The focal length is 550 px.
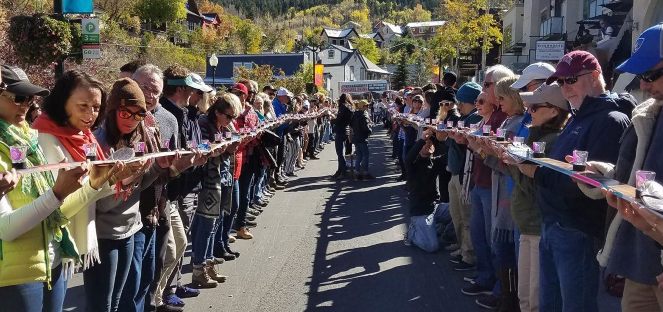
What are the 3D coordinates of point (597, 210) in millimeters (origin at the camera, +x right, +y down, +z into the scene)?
(1667, 344, 3465)

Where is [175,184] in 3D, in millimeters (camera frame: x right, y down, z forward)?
(-1407, 254, 4996)

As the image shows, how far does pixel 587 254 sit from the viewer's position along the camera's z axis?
3.56 meters

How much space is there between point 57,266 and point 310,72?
4482 cm

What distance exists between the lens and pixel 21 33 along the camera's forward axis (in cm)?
994

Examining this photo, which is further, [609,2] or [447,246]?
[609,2]

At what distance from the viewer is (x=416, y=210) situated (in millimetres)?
8219

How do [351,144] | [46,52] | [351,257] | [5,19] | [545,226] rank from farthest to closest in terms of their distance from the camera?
1. [5,19]
2. [351,144]
3. [46,52]
4. [351,257]
5. [545,226]

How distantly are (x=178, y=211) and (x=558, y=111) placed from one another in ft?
12.1

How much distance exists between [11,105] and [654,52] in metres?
3.28

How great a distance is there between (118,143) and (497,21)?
50987 mm

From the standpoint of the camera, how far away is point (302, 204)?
37.1 ft

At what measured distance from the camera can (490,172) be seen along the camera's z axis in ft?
19.0

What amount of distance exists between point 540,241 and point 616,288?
2.48 metres

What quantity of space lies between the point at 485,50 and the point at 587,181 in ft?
123

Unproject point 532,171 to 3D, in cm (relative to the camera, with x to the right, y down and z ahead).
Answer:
(136, 10, 375)

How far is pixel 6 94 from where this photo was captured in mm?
2885

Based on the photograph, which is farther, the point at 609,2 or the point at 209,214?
the point at 609,2

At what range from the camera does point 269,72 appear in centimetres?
3550

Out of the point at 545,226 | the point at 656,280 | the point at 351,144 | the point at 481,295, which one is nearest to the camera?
the point at 656,280

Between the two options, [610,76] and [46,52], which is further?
[610,76]

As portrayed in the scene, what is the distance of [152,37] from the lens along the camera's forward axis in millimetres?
53156

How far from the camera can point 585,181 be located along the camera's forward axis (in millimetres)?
2785
